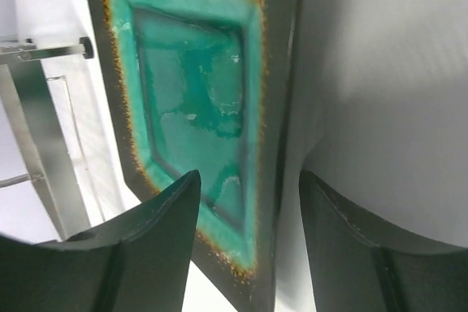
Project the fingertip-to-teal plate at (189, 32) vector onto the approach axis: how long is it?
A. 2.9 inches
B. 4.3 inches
A. 2.9 inches
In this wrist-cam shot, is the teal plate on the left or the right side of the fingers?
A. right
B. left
B. left
